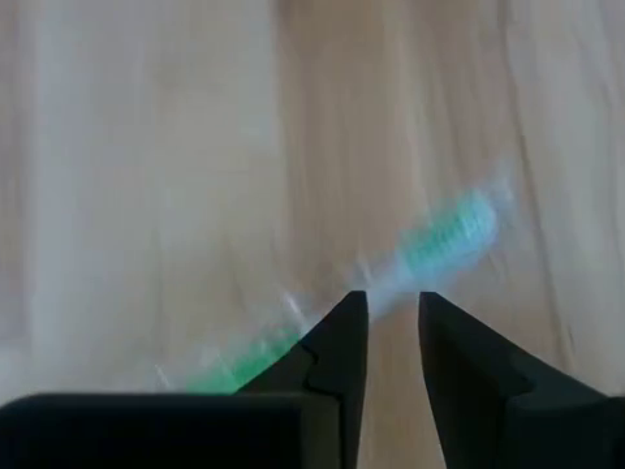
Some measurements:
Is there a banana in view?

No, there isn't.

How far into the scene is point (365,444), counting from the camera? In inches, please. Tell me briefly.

4.9 inches.

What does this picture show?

A blurry close view of a long, thin green and whitish object on a wooden surface, with a black gripper in front of it.

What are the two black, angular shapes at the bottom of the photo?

They are the fingers of a gripper.

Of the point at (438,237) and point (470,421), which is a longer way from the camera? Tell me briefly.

That's the point at (438,237).

